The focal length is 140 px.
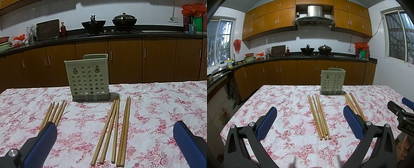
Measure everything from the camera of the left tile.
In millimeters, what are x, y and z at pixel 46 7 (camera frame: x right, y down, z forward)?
(-966, -1240, 1916)

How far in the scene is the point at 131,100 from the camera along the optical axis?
17.97 inches

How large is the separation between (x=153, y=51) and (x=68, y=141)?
1.457m

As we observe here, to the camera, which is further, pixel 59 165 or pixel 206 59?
pixel 206 59

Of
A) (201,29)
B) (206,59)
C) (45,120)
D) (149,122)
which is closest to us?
(149,122)

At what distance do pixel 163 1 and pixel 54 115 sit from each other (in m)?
2.169

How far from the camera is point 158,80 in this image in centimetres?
163.6

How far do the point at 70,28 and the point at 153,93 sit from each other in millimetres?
1909

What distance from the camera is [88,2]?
1852 mm

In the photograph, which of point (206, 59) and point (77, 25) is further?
point (77, 25)

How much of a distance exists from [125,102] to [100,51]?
3.928ft

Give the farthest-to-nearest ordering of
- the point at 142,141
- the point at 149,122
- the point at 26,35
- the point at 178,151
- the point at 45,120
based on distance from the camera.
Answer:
the point at 26,35
the point at 45,120
the point at 149,122
the point at 142,141
the point at 178,151

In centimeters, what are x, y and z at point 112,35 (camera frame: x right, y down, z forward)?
(9.3, -53.2, 147.7)

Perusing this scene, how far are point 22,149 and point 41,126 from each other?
0.314 meters

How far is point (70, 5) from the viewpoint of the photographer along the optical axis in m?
1.886

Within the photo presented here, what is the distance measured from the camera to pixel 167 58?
4.966 feet

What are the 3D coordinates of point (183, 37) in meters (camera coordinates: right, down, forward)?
(0.936, -0.559, 1.394)

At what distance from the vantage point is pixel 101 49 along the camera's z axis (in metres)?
1.549

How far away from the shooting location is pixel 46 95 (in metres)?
0.541

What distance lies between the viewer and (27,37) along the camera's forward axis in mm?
2041

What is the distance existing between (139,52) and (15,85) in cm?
182.3

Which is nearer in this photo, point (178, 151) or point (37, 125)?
point (178, 151)

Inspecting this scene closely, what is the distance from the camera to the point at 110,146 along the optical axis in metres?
0.284
